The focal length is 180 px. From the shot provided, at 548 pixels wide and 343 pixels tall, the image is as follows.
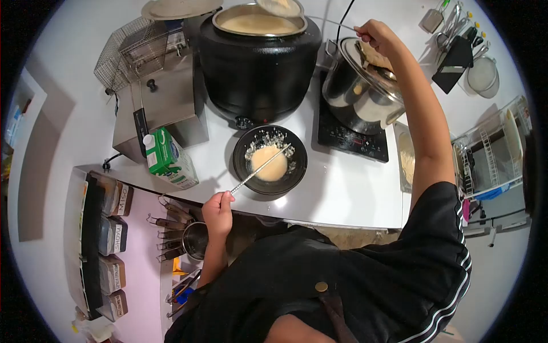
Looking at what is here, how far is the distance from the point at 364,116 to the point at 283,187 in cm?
36.2

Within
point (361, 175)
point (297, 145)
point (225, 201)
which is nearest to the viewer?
point (225, 201)

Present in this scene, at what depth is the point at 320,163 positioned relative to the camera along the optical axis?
557 millimetres

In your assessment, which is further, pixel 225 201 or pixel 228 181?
pixel 228 181

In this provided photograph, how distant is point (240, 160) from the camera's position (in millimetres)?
456

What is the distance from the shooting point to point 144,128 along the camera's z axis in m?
0.340

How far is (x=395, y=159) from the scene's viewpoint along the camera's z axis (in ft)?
1.855

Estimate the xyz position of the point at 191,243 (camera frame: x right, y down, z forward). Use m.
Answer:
(-0.283, 0.257, 0.557)

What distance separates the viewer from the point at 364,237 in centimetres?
127.8

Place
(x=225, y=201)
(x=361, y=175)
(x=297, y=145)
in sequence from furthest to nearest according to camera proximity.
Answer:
(x=361, y=175) > (x=297, y=145) > (x=225, y=201)

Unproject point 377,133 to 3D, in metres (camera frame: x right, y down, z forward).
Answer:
(0.378, -0.137, 0.516)

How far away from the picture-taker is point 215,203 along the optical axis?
0.357 m

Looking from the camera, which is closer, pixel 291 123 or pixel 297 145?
pixel 297 145

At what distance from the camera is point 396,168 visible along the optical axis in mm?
551

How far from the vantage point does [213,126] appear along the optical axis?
0.537 metres

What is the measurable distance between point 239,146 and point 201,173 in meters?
0.151

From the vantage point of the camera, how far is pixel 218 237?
33.5 centimetres

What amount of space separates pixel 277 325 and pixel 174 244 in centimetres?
45.4

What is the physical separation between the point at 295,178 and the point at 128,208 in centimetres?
56.5

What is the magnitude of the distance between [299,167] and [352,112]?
0.906ft

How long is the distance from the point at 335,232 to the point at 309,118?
1.045 m

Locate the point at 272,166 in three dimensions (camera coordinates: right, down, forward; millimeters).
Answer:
(11, -19, 498)
